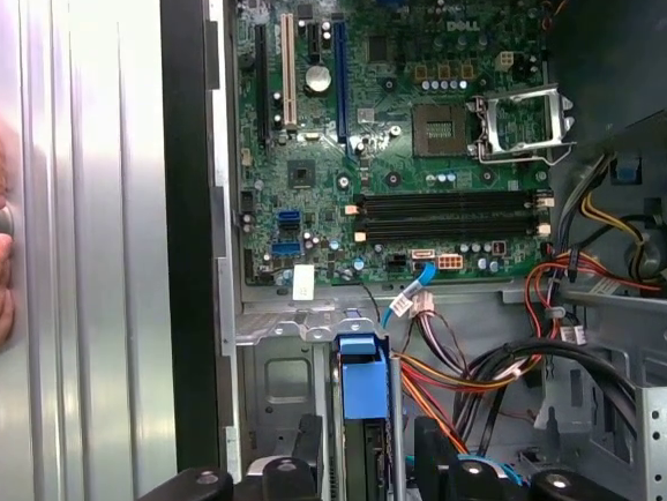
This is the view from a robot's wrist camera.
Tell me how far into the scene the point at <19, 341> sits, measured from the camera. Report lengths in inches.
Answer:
Looks like 14.5 in.
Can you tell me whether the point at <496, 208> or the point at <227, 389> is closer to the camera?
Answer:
Looks like the point at <227, 389>.
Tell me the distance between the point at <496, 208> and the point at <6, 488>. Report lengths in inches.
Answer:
Around 17.8 in, point to point.
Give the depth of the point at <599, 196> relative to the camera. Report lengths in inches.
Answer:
Somewhere near 14.6 in.
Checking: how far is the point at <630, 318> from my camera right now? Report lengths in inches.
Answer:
Close to 10.5 in.
